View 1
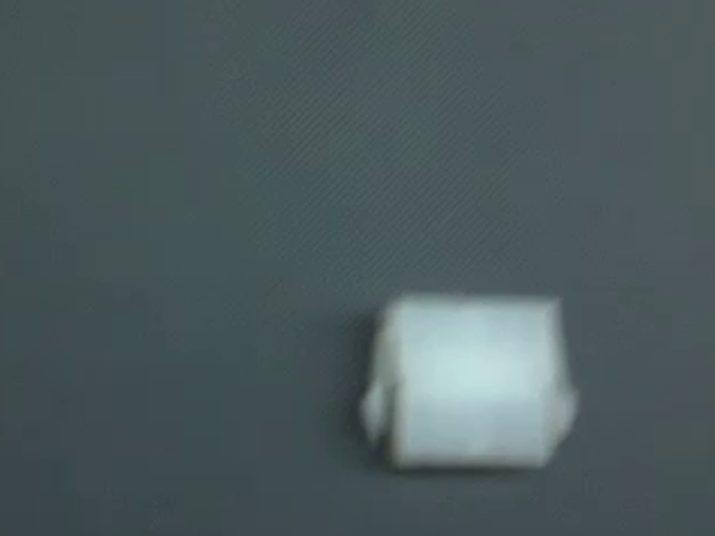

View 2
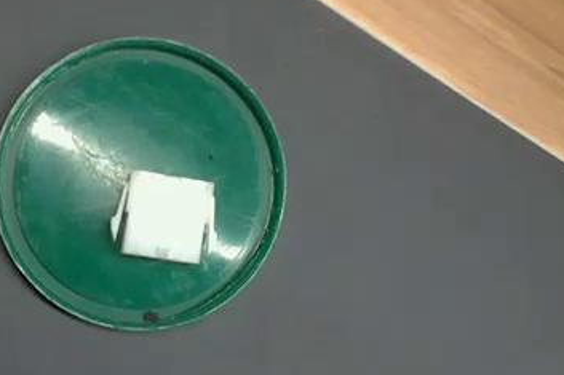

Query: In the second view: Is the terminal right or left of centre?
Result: Left.
